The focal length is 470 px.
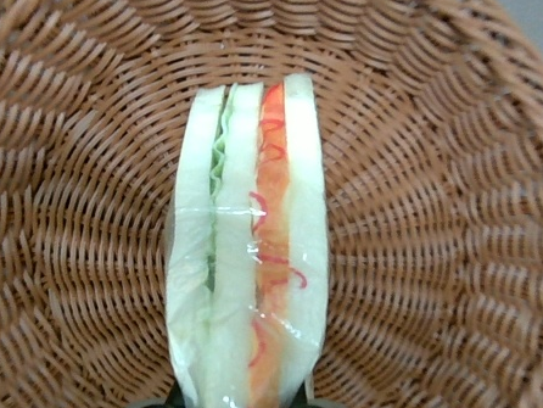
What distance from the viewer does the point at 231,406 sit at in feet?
0.422

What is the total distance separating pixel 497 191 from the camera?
21.1 cm

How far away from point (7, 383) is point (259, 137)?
17.3 centimetres

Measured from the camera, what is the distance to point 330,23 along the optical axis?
0.210 m

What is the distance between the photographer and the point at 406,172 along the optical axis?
0.226 meters

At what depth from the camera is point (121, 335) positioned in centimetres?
24.3

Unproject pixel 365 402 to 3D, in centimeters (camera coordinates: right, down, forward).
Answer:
(5.0, 10.6, 24.6)

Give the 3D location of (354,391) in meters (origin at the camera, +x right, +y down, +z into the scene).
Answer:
(0.044, 0.100, 0.246)

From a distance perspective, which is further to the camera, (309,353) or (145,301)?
(145,301)

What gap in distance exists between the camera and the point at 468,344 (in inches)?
8.96

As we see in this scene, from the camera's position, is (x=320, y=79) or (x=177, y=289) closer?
(x=177, y=289)

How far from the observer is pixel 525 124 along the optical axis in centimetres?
18.5

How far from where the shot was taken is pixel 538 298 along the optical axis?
0.200 metres

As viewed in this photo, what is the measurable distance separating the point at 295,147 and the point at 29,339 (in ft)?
0.569

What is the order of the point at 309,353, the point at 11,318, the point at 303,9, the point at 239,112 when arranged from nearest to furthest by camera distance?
the point at 309,353 → the point at 239,112 → the point at 303,9 → the point at 11,318

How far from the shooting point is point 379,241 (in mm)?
232

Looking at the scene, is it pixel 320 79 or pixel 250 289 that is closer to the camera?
pixel 250 289

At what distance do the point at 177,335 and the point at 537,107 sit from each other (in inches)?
6.10

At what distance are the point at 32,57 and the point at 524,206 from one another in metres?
0.215

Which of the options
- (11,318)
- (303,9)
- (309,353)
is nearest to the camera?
(309,353)

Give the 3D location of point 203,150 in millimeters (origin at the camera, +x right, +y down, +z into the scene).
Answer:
(-23, -18, 165)

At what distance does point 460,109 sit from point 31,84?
0.185 m

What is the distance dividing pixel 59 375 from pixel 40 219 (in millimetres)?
81
